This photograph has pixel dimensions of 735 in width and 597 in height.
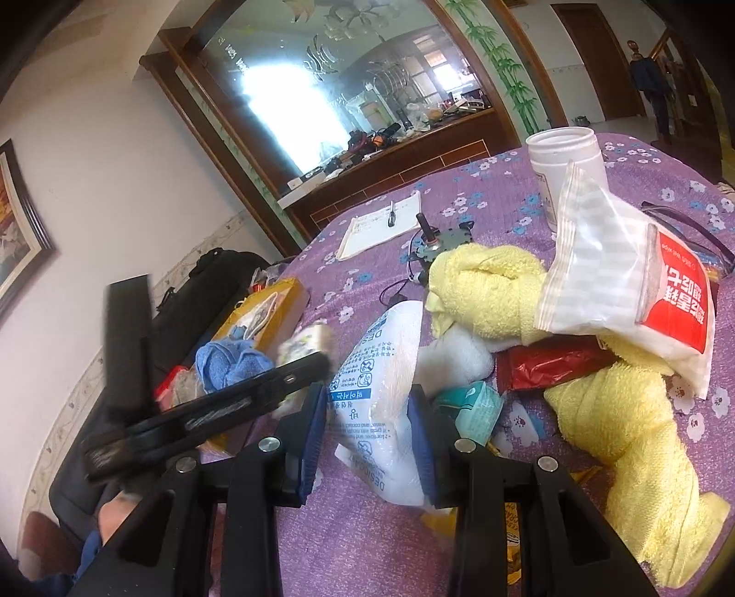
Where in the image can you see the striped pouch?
(611, 285)

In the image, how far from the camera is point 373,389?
0.11 metres

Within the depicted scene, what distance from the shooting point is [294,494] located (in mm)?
64

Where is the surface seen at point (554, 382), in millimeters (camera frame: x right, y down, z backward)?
(97, 33, -117)

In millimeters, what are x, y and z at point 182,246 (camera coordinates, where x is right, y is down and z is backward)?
(-1089, -426, -1417)

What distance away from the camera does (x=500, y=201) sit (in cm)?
37.4

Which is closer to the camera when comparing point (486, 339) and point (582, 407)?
point (582, 407)

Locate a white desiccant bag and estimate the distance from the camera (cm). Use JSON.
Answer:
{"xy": [377, 391], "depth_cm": 11.0}

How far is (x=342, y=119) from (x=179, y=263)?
1.22 meters

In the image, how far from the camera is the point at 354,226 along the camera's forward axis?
62.4 cm

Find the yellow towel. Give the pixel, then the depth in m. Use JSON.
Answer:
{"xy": [496, 285], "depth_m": 0.131}

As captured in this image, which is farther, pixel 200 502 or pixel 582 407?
pixel 582 407

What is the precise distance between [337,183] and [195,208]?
982mm

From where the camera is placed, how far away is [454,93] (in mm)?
915

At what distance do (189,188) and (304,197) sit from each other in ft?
2.77

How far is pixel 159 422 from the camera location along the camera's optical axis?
0.10 meters

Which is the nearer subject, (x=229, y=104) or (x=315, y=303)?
(x=315, y=303)

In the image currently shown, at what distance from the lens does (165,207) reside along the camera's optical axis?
1320mm

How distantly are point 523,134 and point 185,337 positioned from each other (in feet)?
6.00

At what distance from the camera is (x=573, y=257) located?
0.09m
